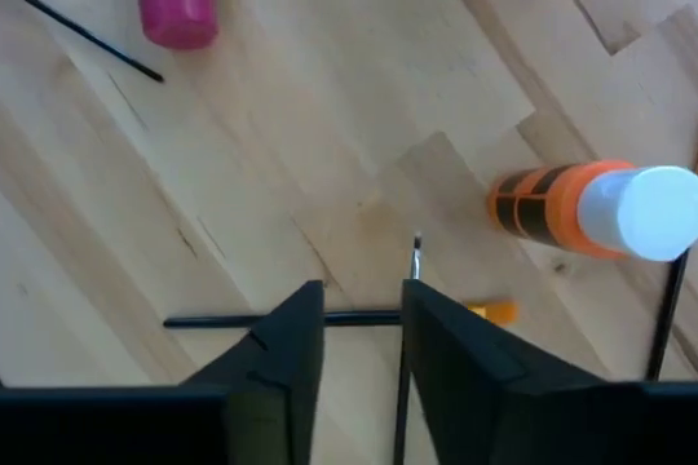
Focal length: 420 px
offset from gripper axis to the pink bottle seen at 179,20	left by 7.8 centimeters and up by 7.7 centimeters
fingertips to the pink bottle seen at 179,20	15.6 centimeters
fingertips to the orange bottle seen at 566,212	8.0 centimeters
